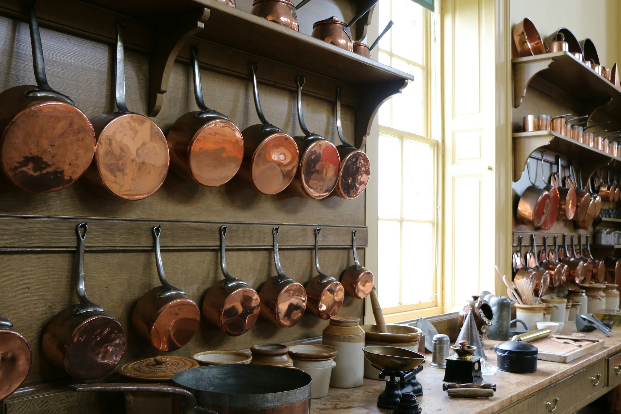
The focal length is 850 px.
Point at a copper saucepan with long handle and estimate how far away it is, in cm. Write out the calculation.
Position in the image: (126, 147)
Edges: (120, 21), (130, 199)
Apparent span = sqrt((130 - 120)^2 + (199 - 21)^2) = 178 px
Real span ≈ 48.6 cm
Distance = focal length * real span / apparent span = 850 * 48.6 / 178 = 232.1 cm
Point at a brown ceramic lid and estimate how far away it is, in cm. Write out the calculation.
Position in the image: (156, 368)
Edges: (118, 373), (198, 363)
Apparent span = sqrt((198 - 118)^2 + (373 - 363)^2) = 81 px
Real span ≈ 21.7 cm
Distance = focal length * real span / apparent span = 850 * 21.7 / 81 = 227.7 cm
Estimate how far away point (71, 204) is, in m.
2.287
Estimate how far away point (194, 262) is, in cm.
259.2
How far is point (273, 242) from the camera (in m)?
2.838
